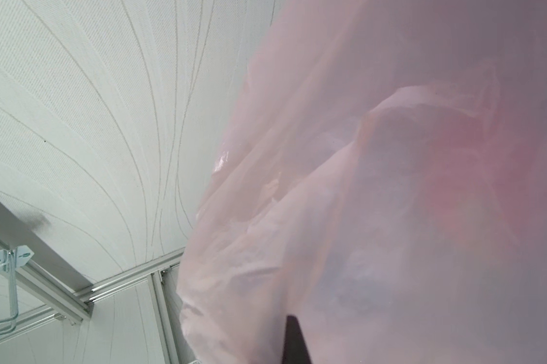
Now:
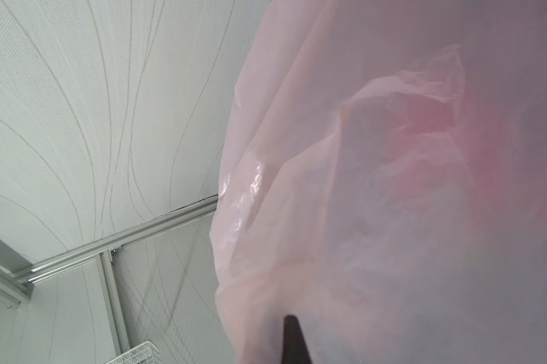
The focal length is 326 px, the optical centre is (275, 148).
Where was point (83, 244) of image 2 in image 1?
[136, 265]
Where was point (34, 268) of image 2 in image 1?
[94, 287]
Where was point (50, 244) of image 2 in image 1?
[108, 265]
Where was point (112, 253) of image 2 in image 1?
[161, 273]
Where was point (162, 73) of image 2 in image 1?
[204, 105]
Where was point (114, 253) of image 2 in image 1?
[164, 274]
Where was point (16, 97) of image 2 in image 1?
[81, 136]
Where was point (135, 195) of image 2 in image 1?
[182, 218]
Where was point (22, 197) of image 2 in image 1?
[85, 223]
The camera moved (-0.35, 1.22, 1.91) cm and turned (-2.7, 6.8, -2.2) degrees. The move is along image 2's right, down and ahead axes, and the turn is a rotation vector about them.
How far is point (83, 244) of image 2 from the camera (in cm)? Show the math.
Match in image 1: (136, 265)
Lens distortion: small, but non-square pixels can throw off triangulation
Estimated depth ≈ 81.1 cm
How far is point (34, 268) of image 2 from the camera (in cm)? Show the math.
Match in image 1: (94, 287)
Lens distortion: small, but non-square pixels can throw off triangulation
Estimated depth ≈ 76.6 cm
